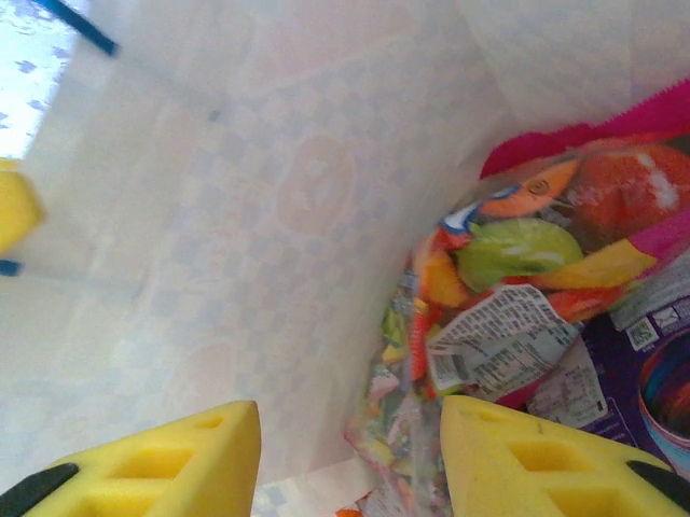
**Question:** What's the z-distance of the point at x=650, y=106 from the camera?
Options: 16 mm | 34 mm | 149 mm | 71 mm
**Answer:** 149 mm

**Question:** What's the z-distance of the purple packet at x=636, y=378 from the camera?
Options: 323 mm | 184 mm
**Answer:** 184 mm

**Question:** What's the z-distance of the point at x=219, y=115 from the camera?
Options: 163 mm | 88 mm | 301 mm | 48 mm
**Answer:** 163 mm

